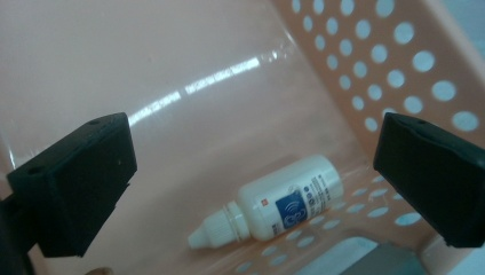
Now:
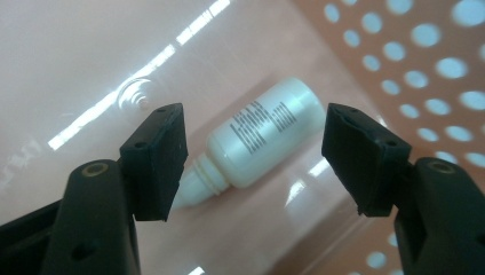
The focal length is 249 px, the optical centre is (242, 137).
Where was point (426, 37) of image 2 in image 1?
[363, 30]
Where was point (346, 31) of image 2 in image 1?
[315, 36]
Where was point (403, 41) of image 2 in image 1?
[350, 37]
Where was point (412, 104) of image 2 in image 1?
[359, 94]
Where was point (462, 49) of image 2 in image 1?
[384, 36]
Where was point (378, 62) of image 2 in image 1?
[336, 59]
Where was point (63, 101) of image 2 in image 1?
[88, 41]
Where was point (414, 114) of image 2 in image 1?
[361, 104]
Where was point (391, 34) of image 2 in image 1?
[343, 32]
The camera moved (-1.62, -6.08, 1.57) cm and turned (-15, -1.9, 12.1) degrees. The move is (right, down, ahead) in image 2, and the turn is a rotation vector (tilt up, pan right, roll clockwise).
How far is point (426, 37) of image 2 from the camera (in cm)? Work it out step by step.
In image 1: (363, 30)
Lens distortion: small
Corrected for the turn = (363, 30) rotated by (15, 1.9, -12.1) degrees = (359, -93)
Disparity in y = -93 - 37 = -130 px
Pixels from centre = -93 - 137 = -230 px
Depth = (focal length × move down - pixels from centre × move ahead) / disparity = (249 × (-6.08) - (-230) × 1.57) / (-130) = (-1513.92 - (-361.1)) / (-130) = -1152.82 / (-130) = 8.9 cm
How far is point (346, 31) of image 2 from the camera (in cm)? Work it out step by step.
In image 1: (315, 36)
Lens distortion: small
Corrected for the turn = (315, 36) rotated by (15, 1.9, -12.1) degrees = (303, -70)
Disparity in y = -70 - 31 = -101 px
Pixels from centre = -70 - 137 = -207 px
Depth = (focal length × move down - pixels from centre × move ahead) / disparity = (249 × (-6.08) - (-207) × 1.57) / (-101) = (-1513.92 - (-324.99)) / (-101) = -1188.93 / (-101) = 11.8 cm
